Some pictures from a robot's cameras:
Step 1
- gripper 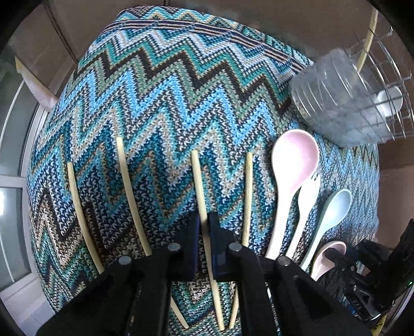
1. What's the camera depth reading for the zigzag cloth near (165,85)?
12.1 cm.
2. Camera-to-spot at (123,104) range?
11.2 cm.
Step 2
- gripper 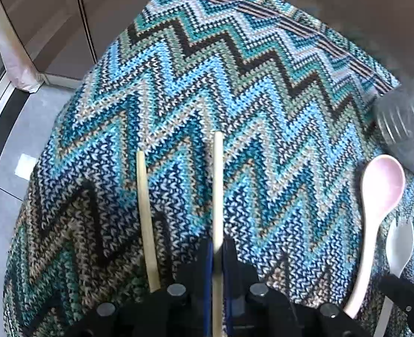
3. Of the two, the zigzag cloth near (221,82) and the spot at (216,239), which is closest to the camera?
The spot at (216,239).
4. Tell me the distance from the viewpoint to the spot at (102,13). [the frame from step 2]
30.9 cm.
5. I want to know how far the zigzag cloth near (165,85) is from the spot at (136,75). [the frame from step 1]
3.3 cm.
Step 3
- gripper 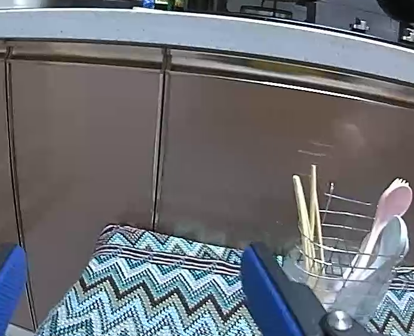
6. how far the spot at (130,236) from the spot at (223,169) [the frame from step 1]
9.2 cm.
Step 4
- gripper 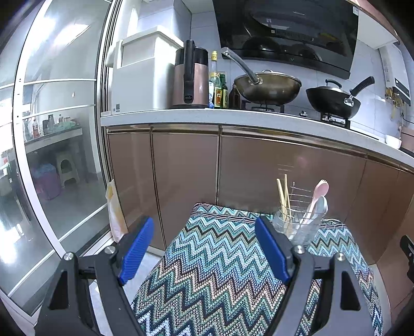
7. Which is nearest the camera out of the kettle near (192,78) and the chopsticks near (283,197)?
The chopsticks.
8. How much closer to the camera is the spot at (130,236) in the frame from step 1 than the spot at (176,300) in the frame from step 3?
33.8 cm.
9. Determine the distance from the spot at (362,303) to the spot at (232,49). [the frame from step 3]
35.9 cm.
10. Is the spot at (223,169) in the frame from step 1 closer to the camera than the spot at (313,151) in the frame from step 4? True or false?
True.
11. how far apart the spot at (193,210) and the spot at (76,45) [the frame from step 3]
30.6 cm.
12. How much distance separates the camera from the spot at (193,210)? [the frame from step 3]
56.9 cm.
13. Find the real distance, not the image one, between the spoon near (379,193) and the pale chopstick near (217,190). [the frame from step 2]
14.5 cm.
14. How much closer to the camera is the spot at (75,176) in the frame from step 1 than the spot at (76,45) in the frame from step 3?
38.7 cm.
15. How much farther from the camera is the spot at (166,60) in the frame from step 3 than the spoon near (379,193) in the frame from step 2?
32.9 cm.
